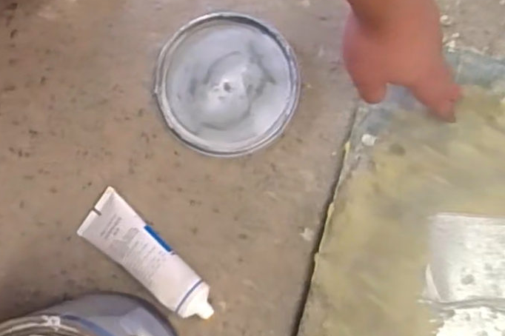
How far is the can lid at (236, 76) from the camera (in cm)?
55.3
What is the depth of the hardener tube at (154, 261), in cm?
50.6
